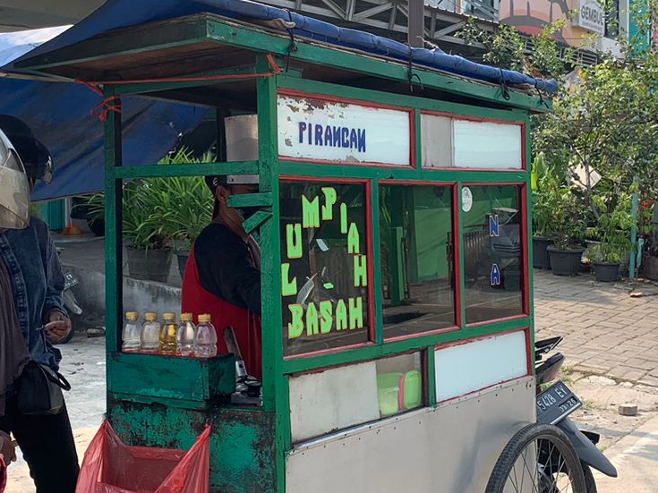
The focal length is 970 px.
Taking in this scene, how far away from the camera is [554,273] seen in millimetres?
12847

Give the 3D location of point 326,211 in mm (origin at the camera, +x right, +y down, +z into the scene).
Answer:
(-8, -109, 3010)

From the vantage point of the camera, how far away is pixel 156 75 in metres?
3.18

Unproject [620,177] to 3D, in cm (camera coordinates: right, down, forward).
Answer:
(369, -87, 1222)

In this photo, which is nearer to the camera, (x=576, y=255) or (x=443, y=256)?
(x=443, y=256)

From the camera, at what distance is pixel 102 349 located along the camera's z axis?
795cm

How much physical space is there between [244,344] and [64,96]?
4.36ft

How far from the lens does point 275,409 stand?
2754mm

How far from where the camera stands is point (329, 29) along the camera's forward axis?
280cm

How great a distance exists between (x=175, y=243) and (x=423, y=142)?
562 cm

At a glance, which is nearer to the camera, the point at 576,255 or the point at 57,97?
the point at 57,97

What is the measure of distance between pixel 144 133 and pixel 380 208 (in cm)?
155

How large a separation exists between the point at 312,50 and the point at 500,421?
5.78 ft

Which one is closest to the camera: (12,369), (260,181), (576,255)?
(260,181)

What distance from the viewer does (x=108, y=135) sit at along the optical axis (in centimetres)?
324

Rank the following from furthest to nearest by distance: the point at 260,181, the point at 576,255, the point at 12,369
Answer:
the point at 576,255, the point at 12,369, the point at 260,181

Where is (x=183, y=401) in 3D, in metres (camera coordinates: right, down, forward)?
(-0.44, 0.47, 2.93)

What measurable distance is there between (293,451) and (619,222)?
998cm

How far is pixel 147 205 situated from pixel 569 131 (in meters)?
6.25

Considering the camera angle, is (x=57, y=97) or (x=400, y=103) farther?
(x=57, y=97)

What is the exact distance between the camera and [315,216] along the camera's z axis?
297 centimetres

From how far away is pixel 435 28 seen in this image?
541 inches

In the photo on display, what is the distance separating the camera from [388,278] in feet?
10.8
